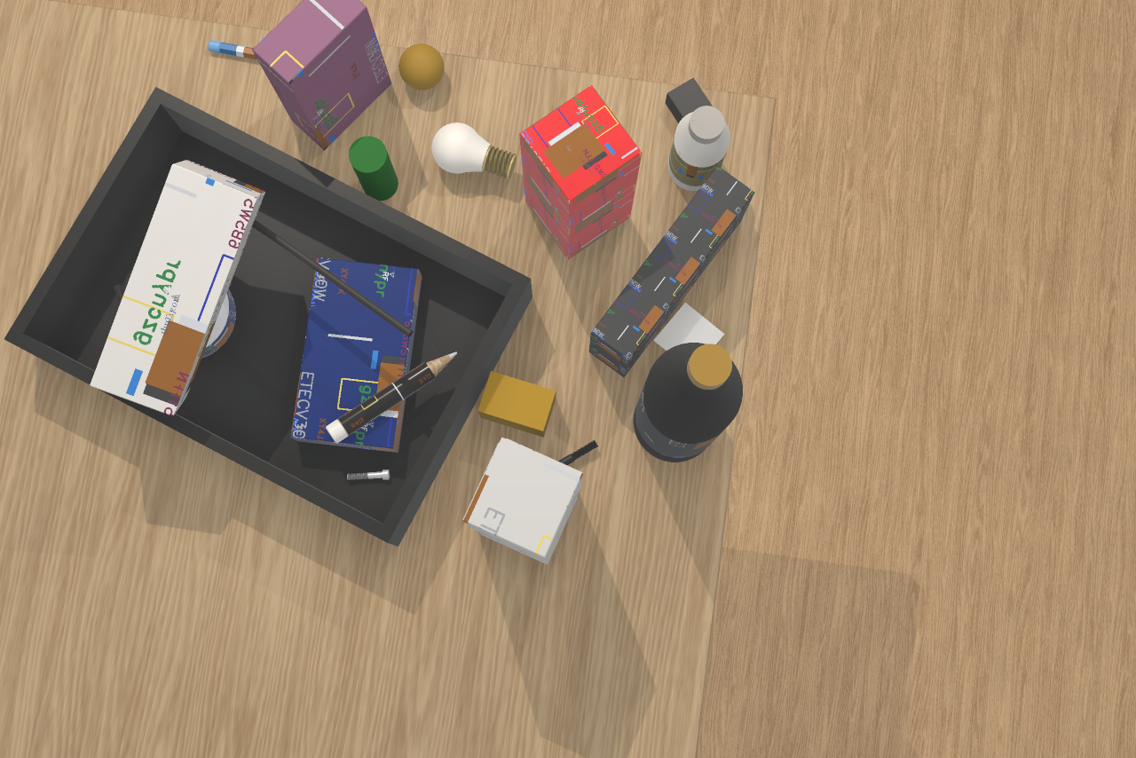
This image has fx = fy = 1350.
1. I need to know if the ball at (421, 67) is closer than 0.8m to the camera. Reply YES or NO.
NO
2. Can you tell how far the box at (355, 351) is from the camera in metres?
Approximately 1.2m.
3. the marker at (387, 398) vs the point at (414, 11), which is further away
The point at (414, 11) is the more distant one.
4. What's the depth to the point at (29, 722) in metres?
The point at (29, 722) sits about 1.2m away.
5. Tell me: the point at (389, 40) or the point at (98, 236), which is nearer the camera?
The point at (98, 236), by the look of it.
